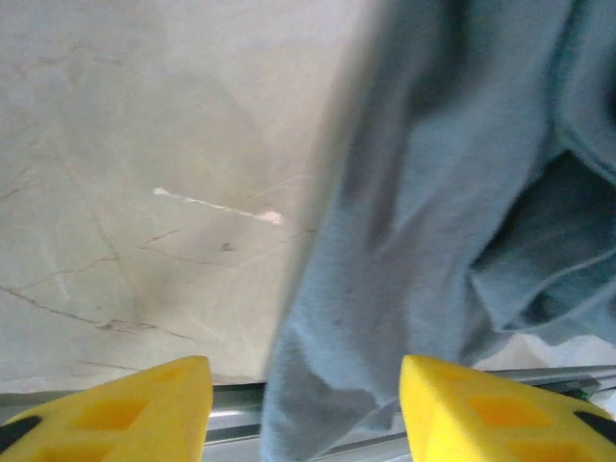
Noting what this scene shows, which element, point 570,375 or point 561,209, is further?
point 570,375

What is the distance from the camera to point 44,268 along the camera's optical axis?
0.264 feet

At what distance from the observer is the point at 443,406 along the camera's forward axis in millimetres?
68

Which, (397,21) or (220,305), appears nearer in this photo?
(397,21)

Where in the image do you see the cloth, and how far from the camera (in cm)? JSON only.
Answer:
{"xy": [404, 290], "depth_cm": 14.9}

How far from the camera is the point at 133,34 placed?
2.62 inches

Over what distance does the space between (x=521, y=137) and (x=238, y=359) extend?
12.1 cm

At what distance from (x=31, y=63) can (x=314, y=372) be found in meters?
0.13

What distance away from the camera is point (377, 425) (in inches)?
7.29

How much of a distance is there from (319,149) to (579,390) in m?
0.50

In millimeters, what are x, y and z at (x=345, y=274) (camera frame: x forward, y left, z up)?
(127, -14, -14)

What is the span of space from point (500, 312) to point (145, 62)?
14.3cm

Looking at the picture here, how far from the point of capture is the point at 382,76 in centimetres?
9.3

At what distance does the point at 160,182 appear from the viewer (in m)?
0.08

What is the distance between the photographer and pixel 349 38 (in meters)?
0.09

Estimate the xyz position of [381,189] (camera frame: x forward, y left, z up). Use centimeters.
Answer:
(11.2, -2.3, 1.3)

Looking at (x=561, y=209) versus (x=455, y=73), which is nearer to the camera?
(x=455, y=73)

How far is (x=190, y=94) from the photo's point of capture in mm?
76
